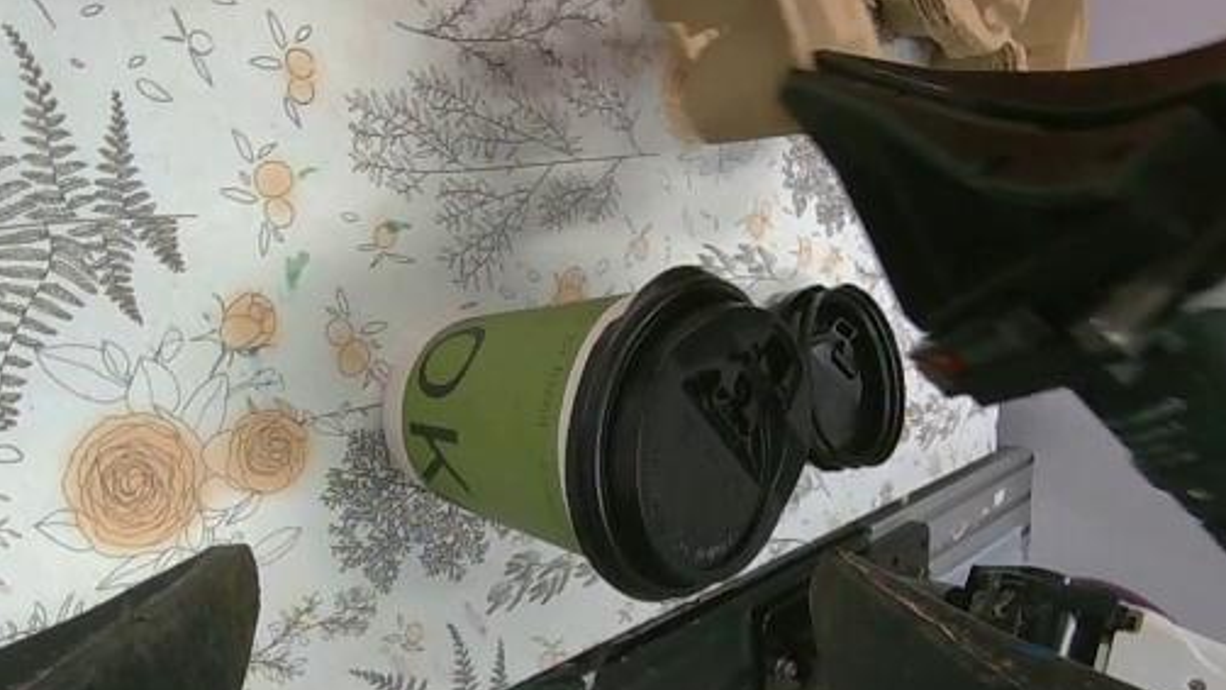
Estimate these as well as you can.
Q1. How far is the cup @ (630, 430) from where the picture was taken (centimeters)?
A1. around 23.8 cm

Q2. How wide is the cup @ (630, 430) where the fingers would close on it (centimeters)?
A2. around 11.7 cm

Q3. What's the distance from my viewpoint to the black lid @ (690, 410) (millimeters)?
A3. around 252 mm

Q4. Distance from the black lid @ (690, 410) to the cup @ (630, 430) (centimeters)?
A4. around 2.3 cm

